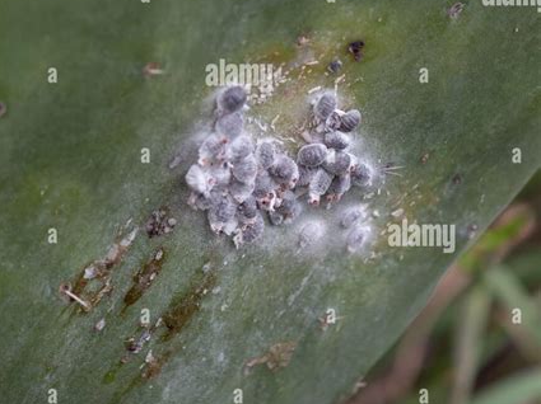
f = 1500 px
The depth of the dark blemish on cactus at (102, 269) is 24.6 centimeters.
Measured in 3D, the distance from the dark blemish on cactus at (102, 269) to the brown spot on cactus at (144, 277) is 0.8 centimeters.
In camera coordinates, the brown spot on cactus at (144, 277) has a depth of 25.0 centimeters.
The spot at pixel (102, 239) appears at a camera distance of 24.3 centimeters.
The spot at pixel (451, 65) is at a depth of 25.4 centimeters.
